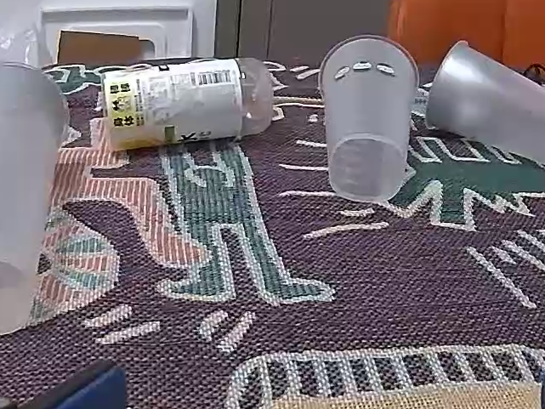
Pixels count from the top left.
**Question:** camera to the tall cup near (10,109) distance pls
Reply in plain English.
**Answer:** That's 14.2 in.

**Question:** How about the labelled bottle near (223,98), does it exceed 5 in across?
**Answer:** No.

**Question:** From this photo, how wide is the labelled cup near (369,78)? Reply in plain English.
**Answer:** That'd be about 2.5 in.

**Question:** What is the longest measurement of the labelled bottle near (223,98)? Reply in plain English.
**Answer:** Looks like 5.1 in.

